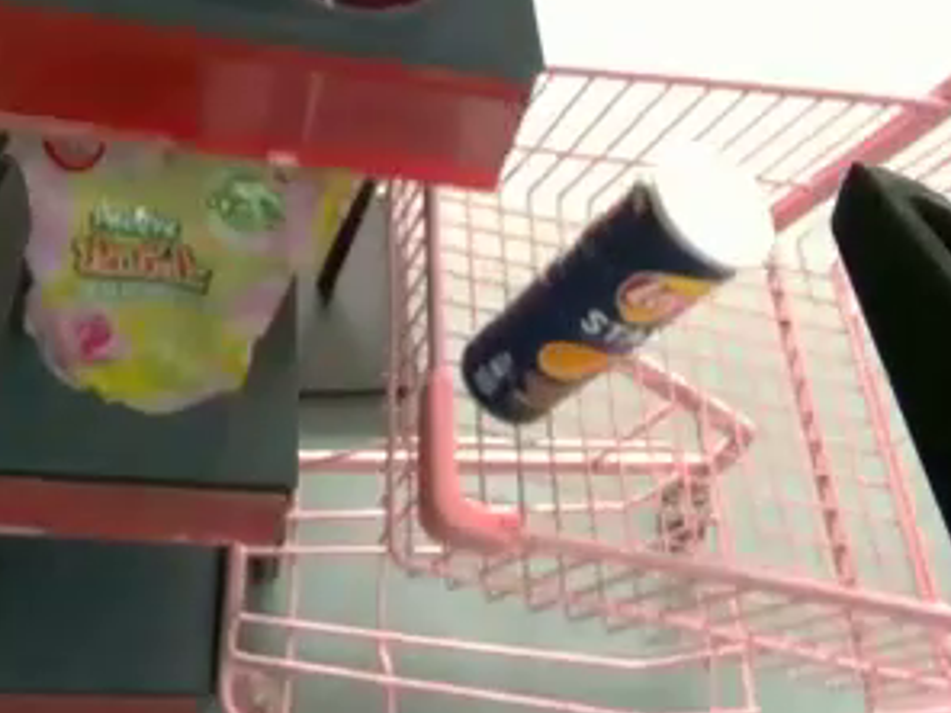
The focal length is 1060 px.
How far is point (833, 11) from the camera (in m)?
2.162
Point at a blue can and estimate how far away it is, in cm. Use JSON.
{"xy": [682, 232], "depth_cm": 50.0}
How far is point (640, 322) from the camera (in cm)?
54.8
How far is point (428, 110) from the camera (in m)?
0.350
